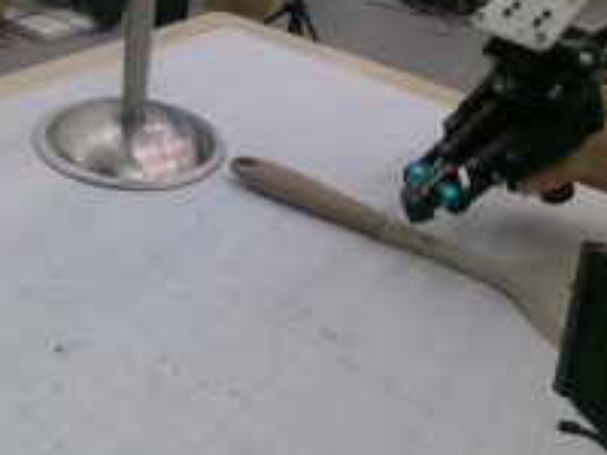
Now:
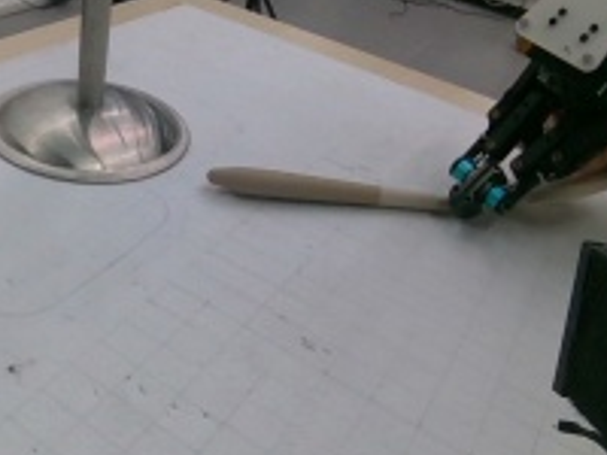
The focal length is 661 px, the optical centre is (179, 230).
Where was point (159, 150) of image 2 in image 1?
[196, 160]
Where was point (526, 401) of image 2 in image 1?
[535, 391]
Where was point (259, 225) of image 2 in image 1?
[287, 229]
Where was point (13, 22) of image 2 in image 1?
[64, 46]
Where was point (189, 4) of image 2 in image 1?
[230, 27]
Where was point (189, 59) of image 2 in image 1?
[227, 78]
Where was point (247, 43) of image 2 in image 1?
[282, 63]
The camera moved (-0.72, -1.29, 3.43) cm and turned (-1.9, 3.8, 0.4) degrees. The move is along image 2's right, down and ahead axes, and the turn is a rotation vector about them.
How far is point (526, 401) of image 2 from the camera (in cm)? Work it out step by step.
Same point in image 1: (535, 391)
Lens distortion: small
Without the rotation = (535, 391) rotated by (1.9, -3.8, -0.4) degrees = (479, 361)
Parallax in x = 479 − 526 = -47 px
Pixels from centre = 479 − 179 = 300 px
Depth = (focal length × move right − pixels from centre × move ahead) ÷ parallax = (661 × (-0.72) − 300 × 3.43) ÷ (-47) = (-475.92 − 1029) ÷ (-47) = -1504.92 ÷ (-47) = 32.0 cm
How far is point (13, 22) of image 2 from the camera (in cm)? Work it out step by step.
Same point in image 1: (64, 46)
Lens distortion: small
Without the rotation = (64, 46) rotated by (1.9, -3.8, -0.4) degrees = (15, 20)
Parallax in x = 15 − 13 = 2 px, too small to triangulate
Estimated depth ≈ 225.8 cm
